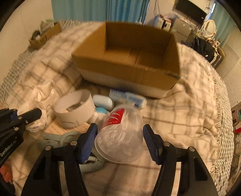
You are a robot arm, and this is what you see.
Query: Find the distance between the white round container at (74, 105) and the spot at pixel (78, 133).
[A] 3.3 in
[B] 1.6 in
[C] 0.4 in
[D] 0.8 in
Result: A
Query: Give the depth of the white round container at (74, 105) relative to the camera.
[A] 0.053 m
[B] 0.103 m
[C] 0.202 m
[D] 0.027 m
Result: C
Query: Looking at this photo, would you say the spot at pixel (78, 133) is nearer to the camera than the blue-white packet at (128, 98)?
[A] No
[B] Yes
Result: B
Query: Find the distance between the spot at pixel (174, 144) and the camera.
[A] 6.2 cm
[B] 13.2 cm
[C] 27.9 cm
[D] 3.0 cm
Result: B
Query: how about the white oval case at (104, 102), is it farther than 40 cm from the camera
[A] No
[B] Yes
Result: A
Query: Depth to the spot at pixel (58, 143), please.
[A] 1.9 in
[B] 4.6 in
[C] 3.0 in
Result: B
